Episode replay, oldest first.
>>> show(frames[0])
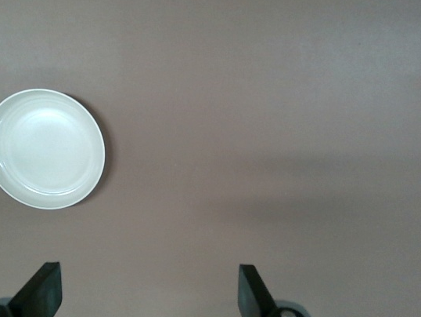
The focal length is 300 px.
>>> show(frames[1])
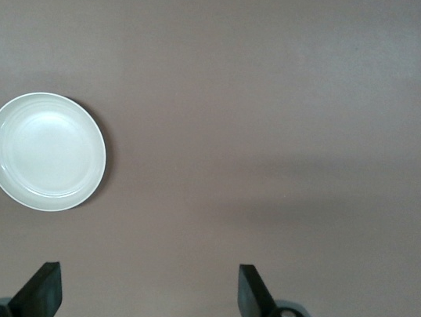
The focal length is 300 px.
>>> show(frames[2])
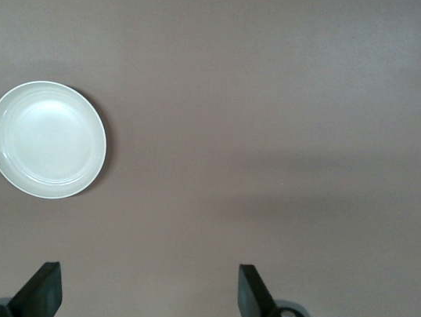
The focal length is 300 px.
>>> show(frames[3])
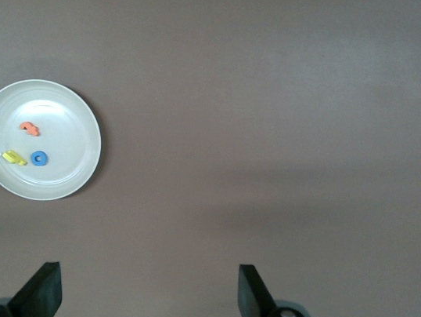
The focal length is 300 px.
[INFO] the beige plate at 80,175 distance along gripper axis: 352 millimeters
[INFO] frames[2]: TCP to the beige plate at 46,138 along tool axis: 371 millimeters
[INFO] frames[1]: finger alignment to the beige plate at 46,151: left 201 millimeters, then up 35 millimeters
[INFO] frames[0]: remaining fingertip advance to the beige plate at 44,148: 355 millimeters
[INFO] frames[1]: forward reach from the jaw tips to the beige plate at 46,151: 360 millimeters
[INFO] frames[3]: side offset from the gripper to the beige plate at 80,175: left 142 millimeters
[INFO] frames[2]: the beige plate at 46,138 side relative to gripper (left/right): left
